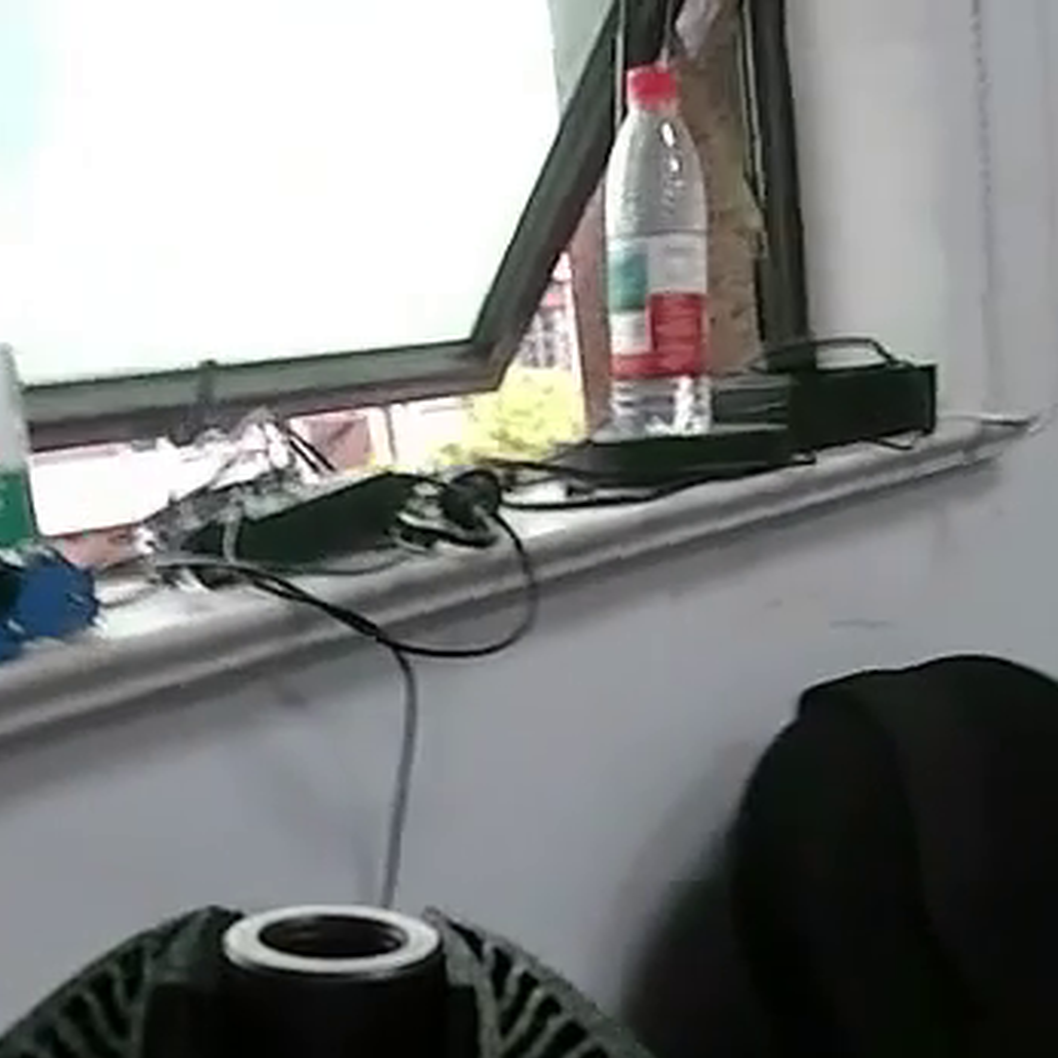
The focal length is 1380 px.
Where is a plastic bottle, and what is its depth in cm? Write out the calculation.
Location: (658, 206)
Opposite edges: (657, 65), (657, 432)
Size in pixels = 432 - 65 = 367 px
Real size: about 21.0 cm
Distance = focal length * real size / size in pixels = 1380 * 21.0 / 367 = 79.0 cm
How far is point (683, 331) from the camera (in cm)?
83.9
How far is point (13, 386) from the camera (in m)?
0.62
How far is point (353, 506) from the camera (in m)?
0.73
